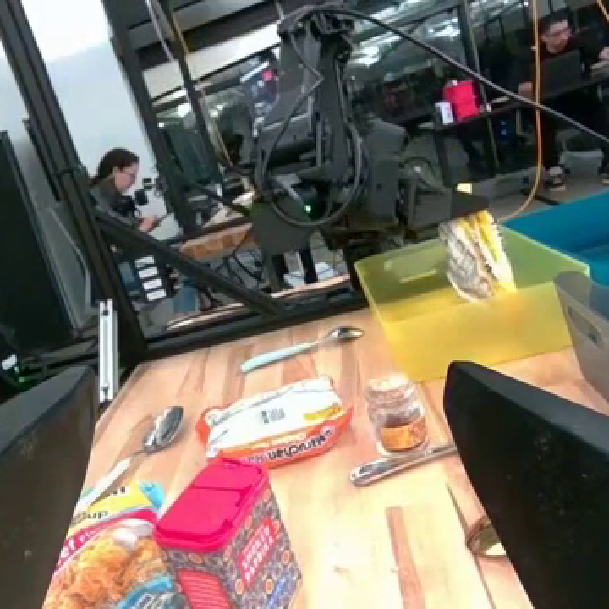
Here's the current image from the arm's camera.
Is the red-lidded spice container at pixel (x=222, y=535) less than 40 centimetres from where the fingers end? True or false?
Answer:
True
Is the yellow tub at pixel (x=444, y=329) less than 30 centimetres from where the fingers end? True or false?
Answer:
False
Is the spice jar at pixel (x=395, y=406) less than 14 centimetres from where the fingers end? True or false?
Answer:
False
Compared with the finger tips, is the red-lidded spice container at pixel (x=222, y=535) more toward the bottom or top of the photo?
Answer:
Bottom
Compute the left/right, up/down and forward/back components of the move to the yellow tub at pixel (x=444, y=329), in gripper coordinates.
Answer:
Right by 17.9 centimetres, down by 14.2 centimetres, forward by 36.2 centimetres
